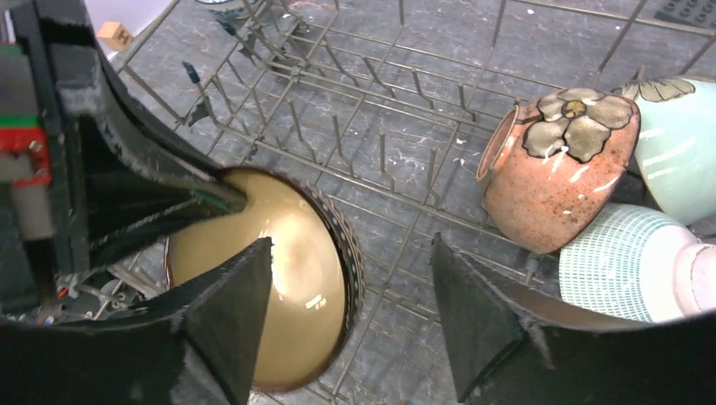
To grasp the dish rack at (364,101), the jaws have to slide right.
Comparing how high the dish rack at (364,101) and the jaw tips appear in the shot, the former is higher.
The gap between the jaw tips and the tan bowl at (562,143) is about 16.2 cm.
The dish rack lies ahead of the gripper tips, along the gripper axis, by 29.2 cm.
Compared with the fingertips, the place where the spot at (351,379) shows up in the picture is lower.
